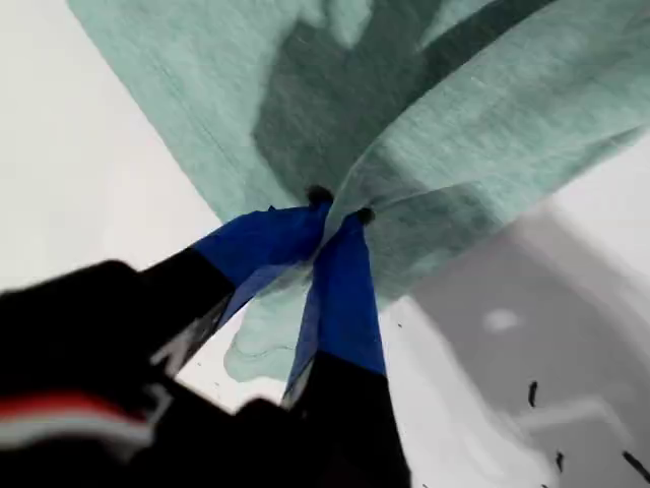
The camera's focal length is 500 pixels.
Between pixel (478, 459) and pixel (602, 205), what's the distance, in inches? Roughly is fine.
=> Straight line: 5in.
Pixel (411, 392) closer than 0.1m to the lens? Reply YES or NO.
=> NO
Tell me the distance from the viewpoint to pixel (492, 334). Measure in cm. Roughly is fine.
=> It's 17cm away.
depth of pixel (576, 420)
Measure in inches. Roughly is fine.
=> Looks like 7in.
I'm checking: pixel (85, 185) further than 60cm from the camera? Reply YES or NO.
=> NO
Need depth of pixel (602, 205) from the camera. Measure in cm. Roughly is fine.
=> I'd say 13cm.
